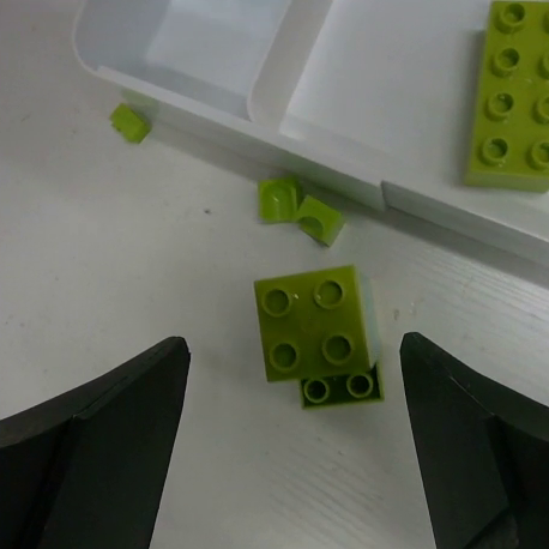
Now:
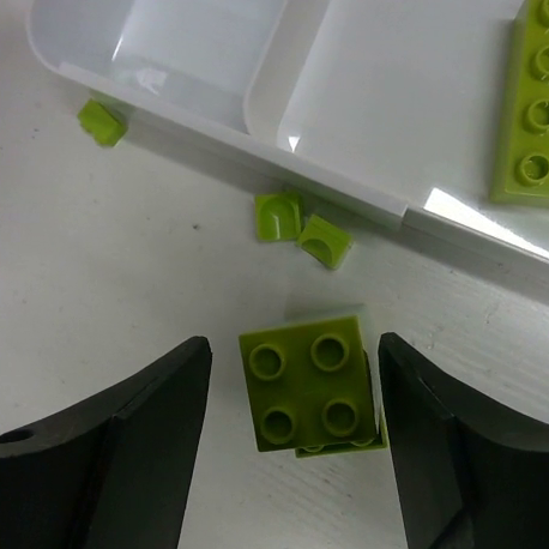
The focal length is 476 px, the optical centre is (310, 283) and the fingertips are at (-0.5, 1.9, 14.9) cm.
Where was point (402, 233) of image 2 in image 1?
[388, 214]
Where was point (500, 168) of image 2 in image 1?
[469, 153]
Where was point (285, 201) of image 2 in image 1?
[285, 186]
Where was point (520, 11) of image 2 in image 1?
[485, 22]
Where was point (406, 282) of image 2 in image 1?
[392, 258]
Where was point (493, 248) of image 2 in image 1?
[465, 222]
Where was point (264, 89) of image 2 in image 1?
[266, 85]
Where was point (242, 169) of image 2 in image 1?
[249, 161]
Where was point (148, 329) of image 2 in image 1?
[163, 302]
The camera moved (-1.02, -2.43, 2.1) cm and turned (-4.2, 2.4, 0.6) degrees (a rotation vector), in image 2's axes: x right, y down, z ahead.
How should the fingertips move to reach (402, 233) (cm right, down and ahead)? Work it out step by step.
Same point in image 1: (388, 214)
Lens distortion: small
With the camera's turn undone = (388, 214) rotated by (4.2, -2.4, -0.6) degrees = (368, 178)
Shift in y = 178 - 233 = -55 px
Pixels from centre = 178 - 283 = -105 px
Depth = (focal length * move down - pixels from centre * move ahead) / shift = (476 * (-2.43) - (-105) * 2.1) / (-55) = (-1156.68 - (-220.5)) / (-55) = -936.18 / (-55) = 17.0 cm
Right of the camera = (x - centre x) * depth / focal length = (402 - 310) * 17.0 / 476 = 3.3 cm
Down from the camera = (y - centre y) * depth / focal length = (233 - 283) * 17.0 / 476 = -1.8 cm
Offset = (right, down, depth) - fingertips = (3.3, -1.8, 17.0) - (-0.5, 1.9, 14.9) = (3.8, -3.7, 2.1) cm
Between the fingers? no
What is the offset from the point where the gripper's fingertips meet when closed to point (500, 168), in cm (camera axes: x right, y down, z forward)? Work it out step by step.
Same point in image 1: (469, 153)
Lens distortion: small
With the camera's turn undone = (469, 153) rotated by (4.2, -2.4, -0.6) degrees = (449, 115)
Shift in y = 115 - 168 = -53 px
Pixels from centre = 115 - 283 = -168 px
Depth = (focal length * move down - pixels from centre * move ahead) / shift = (476 * (-2.43) - (-168) * 2.1) / (-53) = (-1156.68 - (-352.8)) / (-53) = -803.88 / (-53) = 15.2 cm
Right of the camera = (x - centre x) * depth / focal length = (500 - 310) * 15.2 / 476 = 6.1 cm
Down from the camera = (y - centre y) * depth / focal length = (168 - 283) * 15.2 / 476 = -3.7 cm
Offset = (right, down, depth) - fingertips = (6.1, -3.7, 15.2) - (-0.5, 1.9, 14.9) = (6.6, -5.6, 0.3) cm
Between the fingers? no
